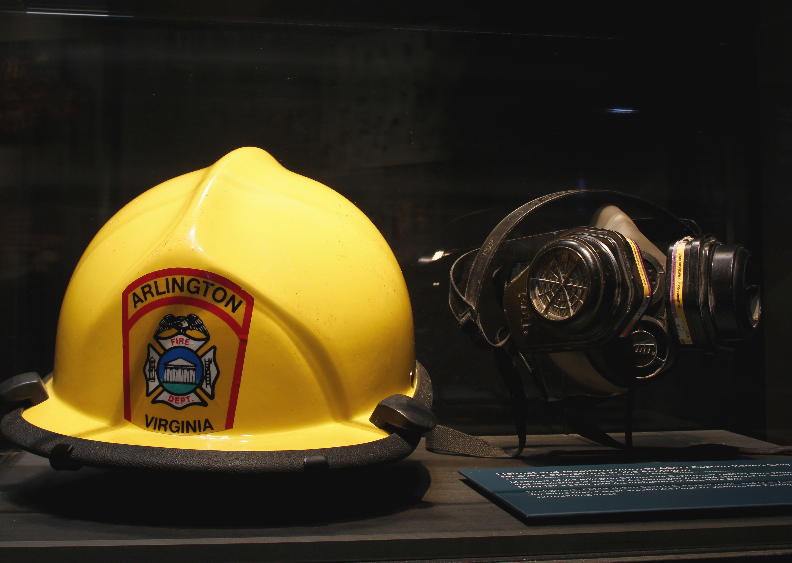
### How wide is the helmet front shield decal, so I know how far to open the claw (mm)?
A grasp on the helmet front shield decal requires a jaw opening of about 98 millimeters.

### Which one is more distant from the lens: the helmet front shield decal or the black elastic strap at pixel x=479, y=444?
Comparing the black elastic strap at pixel x=479, y=444 and the helmet front shield decal, the more distant object is the black elastic strap.

